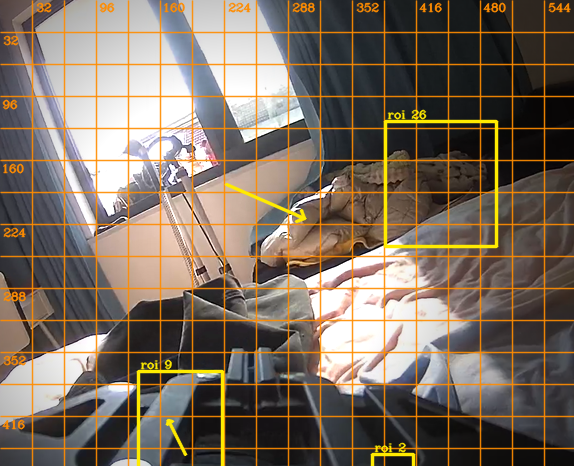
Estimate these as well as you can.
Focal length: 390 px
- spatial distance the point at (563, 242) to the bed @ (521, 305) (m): 0.19
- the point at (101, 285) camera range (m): 1.84
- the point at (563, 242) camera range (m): 0.46
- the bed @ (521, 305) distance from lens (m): 0.36
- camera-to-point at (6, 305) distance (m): 1.29
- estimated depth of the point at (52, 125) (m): 1.81
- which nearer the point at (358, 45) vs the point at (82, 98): point at (358, 45)
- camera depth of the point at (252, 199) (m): 1.82
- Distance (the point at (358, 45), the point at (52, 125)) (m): 1.61
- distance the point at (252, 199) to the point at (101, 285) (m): 0.88
